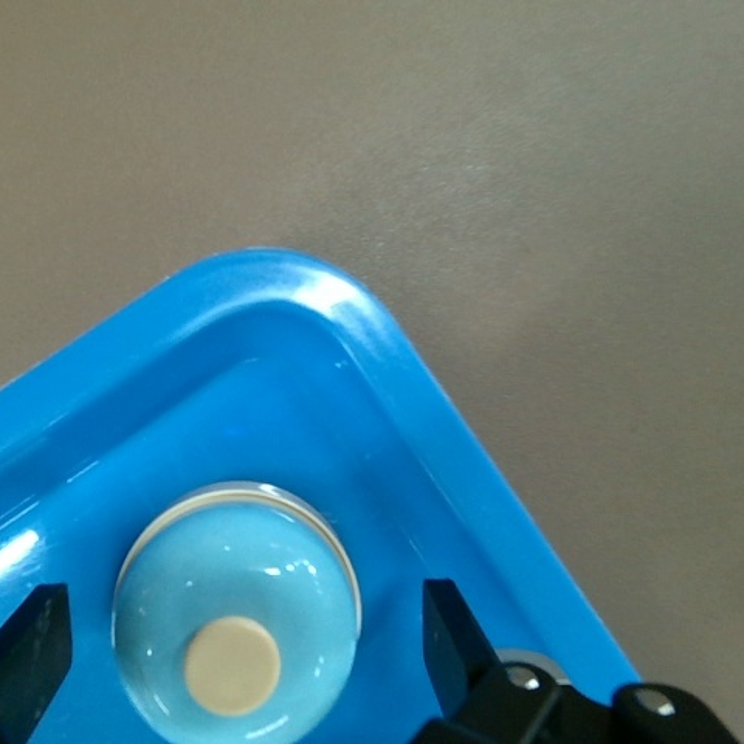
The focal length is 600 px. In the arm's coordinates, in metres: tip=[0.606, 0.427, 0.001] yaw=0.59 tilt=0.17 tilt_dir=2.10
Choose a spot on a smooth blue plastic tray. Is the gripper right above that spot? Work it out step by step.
Smooth blue plastic tray: pixel (259, 365)
Where the gripper would land: (245, 592)
Gap right in the picture ≈ 0.005 m
Gap up in the picture ≈ 0.063 m
Picture right, in the arm's axes = (cos(yaw), sin(yaw)) = (cos(0.59), sin(0.59)) = (0.831, 0.556)
Picture up, in the arm's axes = (-sin(yaw), cos(yaw)) = (-0.556, 0.831)
Move = gap right × picture right + gap up × picture up = 0.005 × (0.831, 0.556) + 0.063 × (-0.556, 0.831) = (-0.031, 0.055) m
New position = tip + move = (0.606, 0.427) + (-0.031, 0.055) = (0.575, 0.482) m
Length of the move = √((-0.031)² + 0.055²) = 0.063 m
Lined up (within 0.02 m)? 0.063 ≥ 0.02, so no
